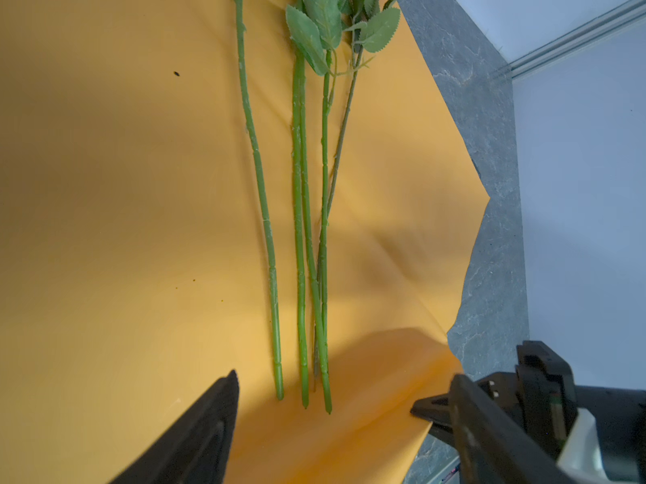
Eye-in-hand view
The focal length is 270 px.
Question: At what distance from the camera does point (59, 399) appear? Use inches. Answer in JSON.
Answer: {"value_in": 6.2}

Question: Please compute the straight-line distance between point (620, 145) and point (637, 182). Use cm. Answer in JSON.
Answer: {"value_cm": 7.7}

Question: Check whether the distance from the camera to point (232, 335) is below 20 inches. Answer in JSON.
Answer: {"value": true}

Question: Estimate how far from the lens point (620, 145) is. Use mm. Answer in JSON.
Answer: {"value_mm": 512}

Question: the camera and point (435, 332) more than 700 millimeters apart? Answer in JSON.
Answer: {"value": false}

